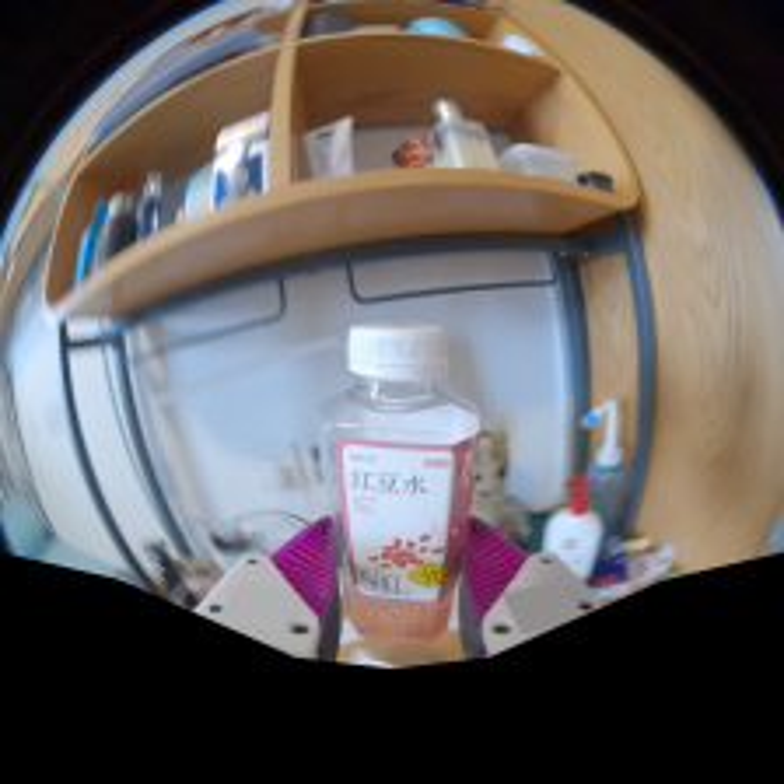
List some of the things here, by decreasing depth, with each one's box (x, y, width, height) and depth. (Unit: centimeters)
1. plush toy: [472, 430, 60, 109], 38.2 cm
2. white tube: [304, 116, 50, 62], 22.2 cm
3. clear plastic container: [500, 144, 78, 38], 20.8 cm
4. clear glass bottle: [430, 98, 70, 74], 19.6 cm

